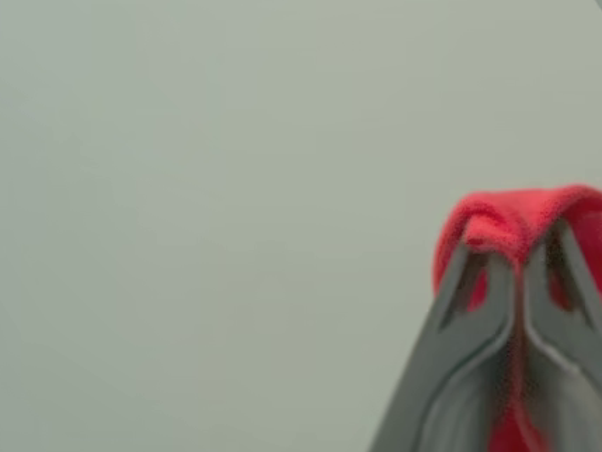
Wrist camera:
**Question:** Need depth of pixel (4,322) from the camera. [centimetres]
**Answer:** 50.8

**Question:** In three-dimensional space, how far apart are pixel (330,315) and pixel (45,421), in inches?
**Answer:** 8.0

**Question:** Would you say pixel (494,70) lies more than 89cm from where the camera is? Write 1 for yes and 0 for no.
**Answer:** 0

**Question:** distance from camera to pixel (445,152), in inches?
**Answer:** 23.7

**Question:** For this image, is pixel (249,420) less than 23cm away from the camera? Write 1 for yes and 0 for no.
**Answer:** 0

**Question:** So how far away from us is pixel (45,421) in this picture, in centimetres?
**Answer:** 51.3

